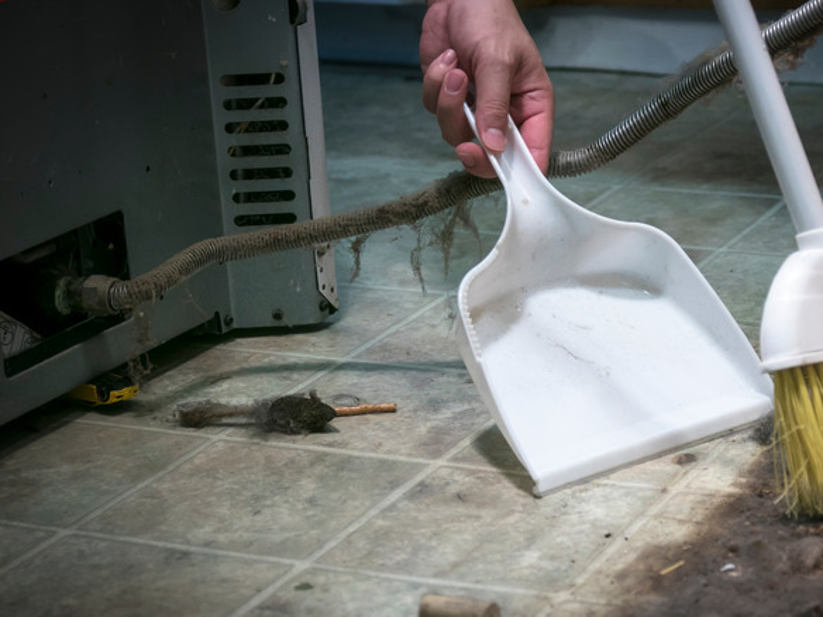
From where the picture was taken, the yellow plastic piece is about 1.72 meters away.
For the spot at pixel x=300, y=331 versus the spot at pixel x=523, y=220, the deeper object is the spot at pixel x=300, y=331.
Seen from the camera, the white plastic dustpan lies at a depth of 1.62 meters.
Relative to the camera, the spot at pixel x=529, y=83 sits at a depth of 1.67 meters.
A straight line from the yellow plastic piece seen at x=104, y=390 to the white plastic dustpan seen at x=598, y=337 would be 0.44 meters long.
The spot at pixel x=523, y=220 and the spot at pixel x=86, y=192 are 0.40 meters apart.
